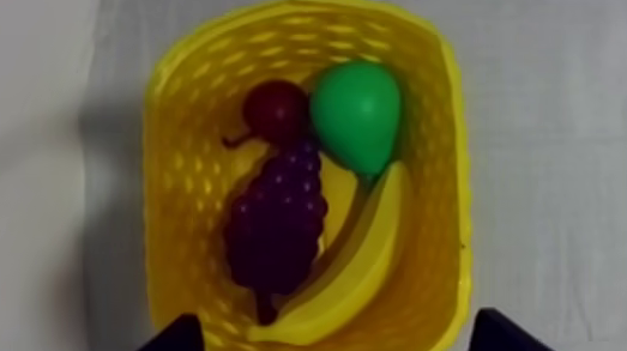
Quick one: point (119,343) or point (532,316), which is farther out from the camera? Point (119,343) is more distant.
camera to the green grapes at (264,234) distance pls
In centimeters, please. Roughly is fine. I can't tell, because I don't see any green grapes.
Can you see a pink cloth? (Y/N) N
I'm checking: the pear at (357,114) further than 69cm from the camera? (Y/N) N
Distance of the basket at (451,258) relative to point (101,322) in centimeters? Roughly is fine. 33cm or so.
